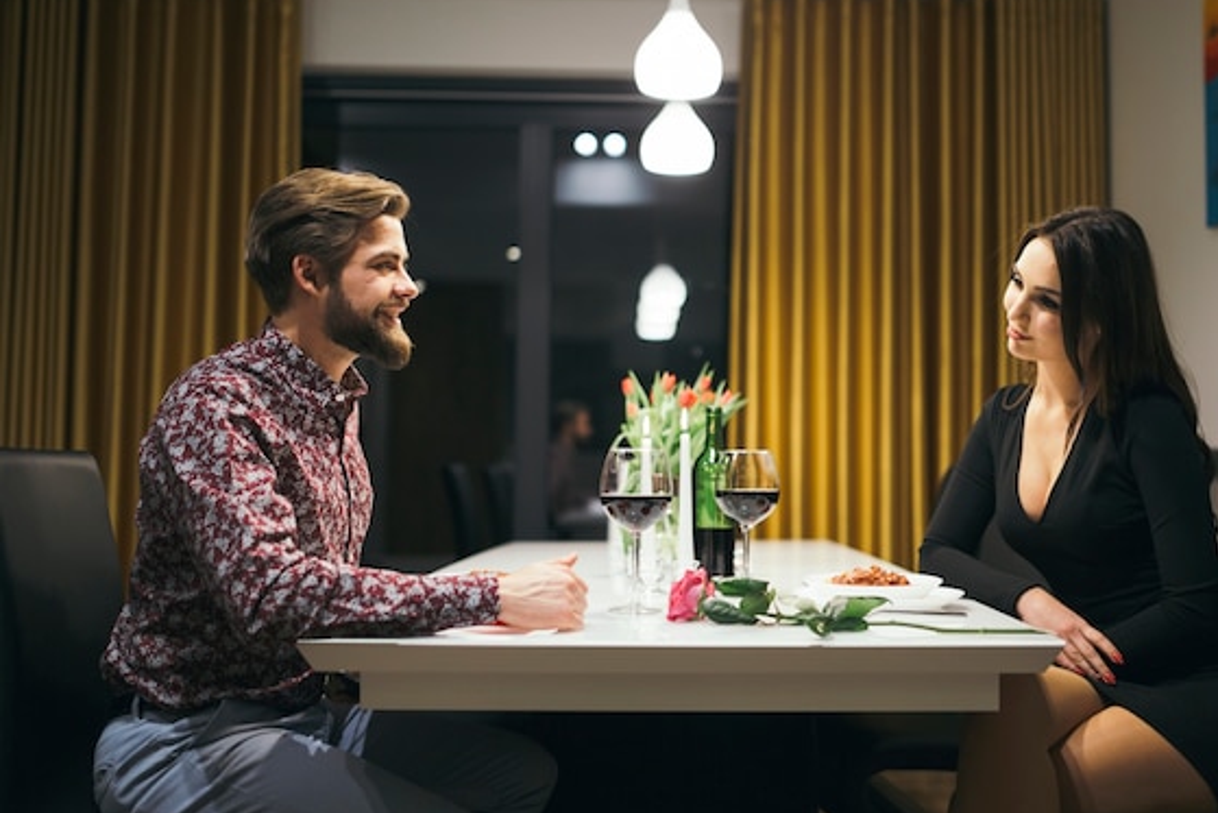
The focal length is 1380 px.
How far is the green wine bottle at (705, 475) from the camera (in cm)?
220.5
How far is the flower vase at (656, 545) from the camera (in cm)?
243.9
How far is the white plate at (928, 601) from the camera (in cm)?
174.5
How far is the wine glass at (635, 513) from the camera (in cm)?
172.7
